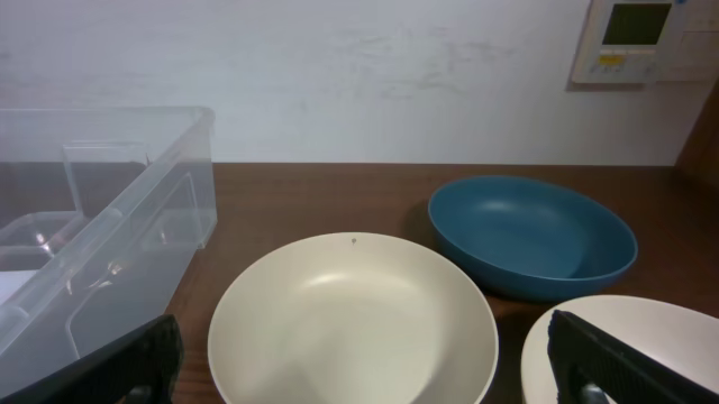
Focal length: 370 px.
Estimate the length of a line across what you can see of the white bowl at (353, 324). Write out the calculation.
True size ~ 20.1 cm
Opposite edges: (212, 318), (493, 318)
Size in the image = 493 - 212 = 281 px
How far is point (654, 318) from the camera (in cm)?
27.5
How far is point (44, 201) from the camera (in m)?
0.451
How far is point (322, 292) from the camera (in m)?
0.344
